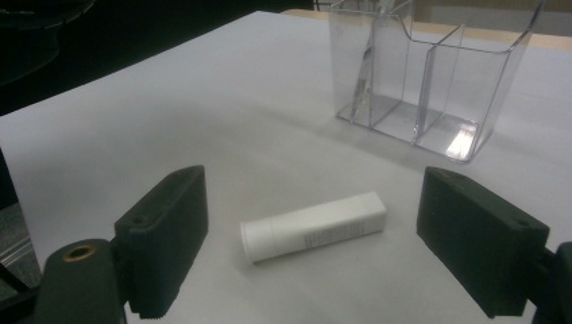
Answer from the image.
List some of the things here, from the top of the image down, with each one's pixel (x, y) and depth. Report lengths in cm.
1. clear plastic organizer: [426, 76], 20.1 cm
2. white tube: [364, 213], 17.7 cm

